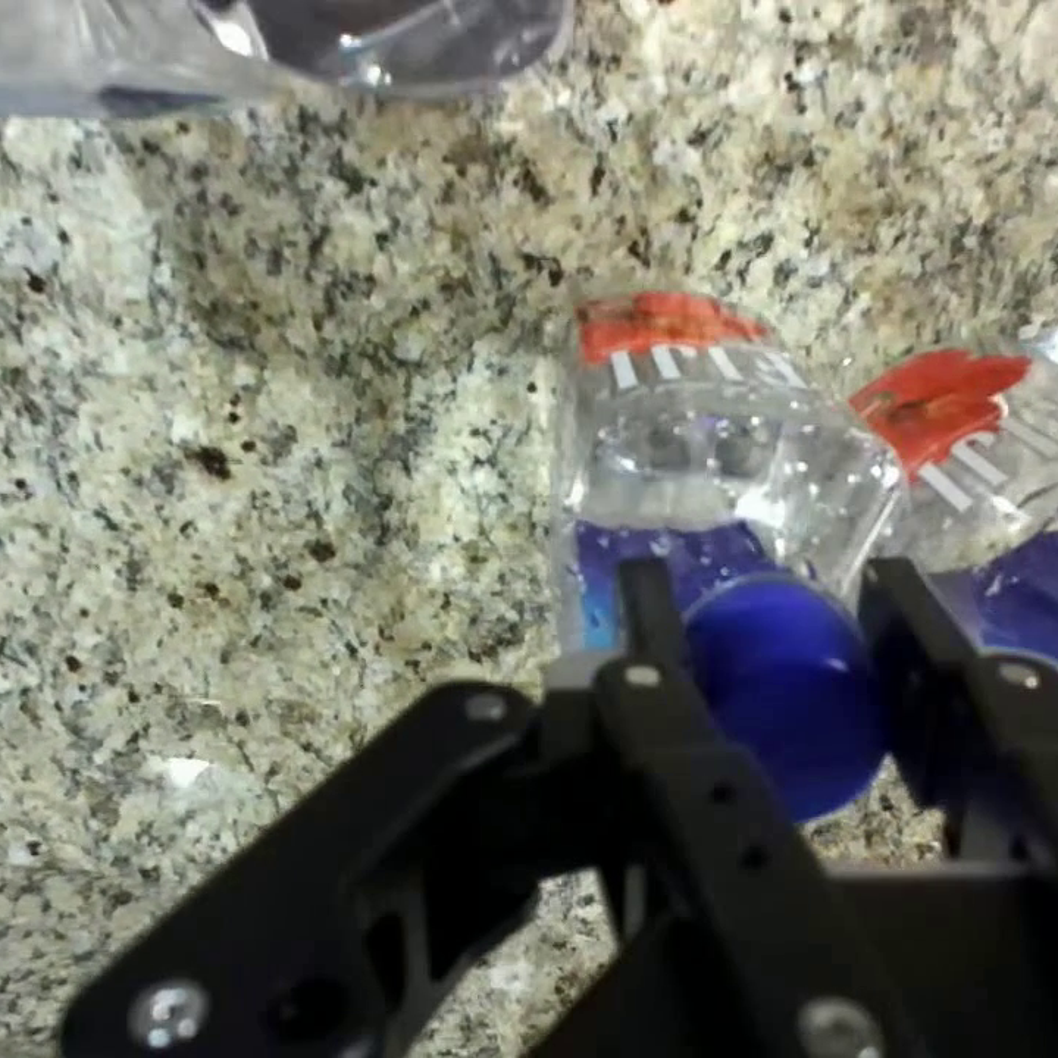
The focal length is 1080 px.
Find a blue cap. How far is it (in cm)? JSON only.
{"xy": [779, 651], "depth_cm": 14.8}
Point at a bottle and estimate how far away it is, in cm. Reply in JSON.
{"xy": [726, 475], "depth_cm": 19.2}
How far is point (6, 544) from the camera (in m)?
0.331
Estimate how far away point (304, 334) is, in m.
0.311
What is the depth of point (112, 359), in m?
0.311
